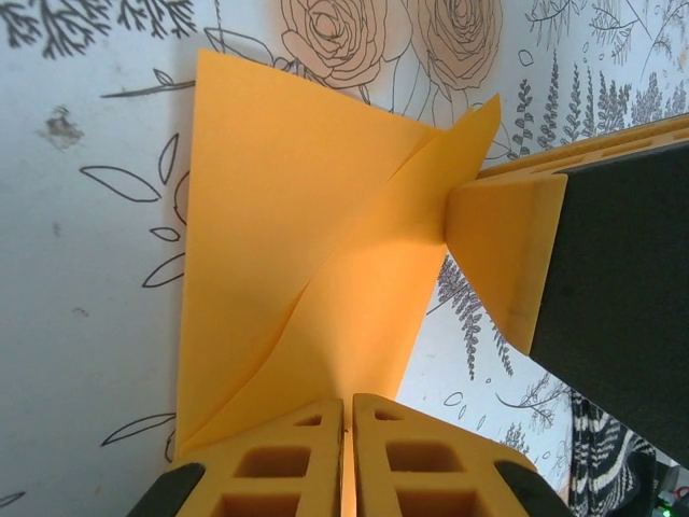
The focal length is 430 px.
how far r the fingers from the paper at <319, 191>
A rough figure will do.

0.05 metres

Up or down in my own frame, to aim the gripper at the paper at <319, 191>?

up

